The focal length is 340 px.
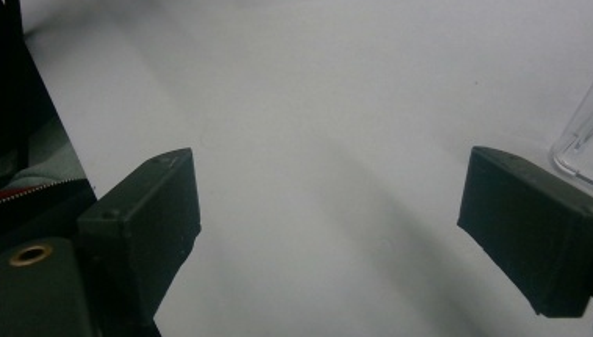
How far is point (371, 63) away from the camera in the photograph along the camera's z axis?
187mm

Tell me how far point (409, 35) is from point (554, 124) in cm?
8.7

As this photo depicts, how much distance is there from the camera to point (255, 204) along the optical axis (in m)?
0.17

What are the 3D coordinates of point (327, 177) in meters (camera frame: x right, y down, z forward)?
(0.015, 0.005, 0.164)

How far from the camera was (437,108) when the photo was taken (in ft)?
0.53

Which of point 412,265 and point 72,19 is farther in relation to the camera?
point 72,19

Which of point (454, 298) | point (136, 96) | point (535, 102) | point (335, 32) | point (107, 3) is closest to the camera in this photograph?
point (454, 298)

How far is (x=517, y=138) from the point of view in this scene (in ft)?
0.47

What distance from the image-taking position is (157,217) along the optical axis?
0.254 feet

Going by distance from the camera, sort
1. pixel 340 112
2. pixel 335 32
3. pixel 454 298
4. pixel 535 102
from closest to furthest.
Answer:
pixel 454 298, pixel 535 102, pixel 340 112, pixel 335 32

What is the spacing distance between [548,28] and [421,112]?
7.3 centimetres

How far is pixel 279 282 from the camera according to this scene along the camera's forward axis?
0.15 m

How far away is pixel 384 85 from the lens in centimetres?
17.8

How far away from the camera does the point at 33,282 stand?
5.9 cm

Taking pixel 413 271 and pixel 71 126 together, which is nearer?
pixel 413 271

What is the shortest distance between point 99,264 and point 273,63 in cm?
16.9

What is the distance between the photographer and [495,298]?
119mm

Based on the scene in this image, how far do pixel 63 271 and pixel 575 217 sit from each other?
0.09 metres

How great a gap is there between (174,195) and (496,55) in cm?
16.2

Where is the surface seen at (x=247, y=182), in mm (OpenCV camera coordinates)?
(-25, 7, 178)

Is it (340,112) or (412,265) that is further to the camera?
(340,112)

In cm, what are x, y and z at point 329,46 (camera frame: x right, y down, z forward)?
(2.0, -7.3, 20.4)

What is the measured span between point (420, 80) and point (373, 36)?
0.144ft
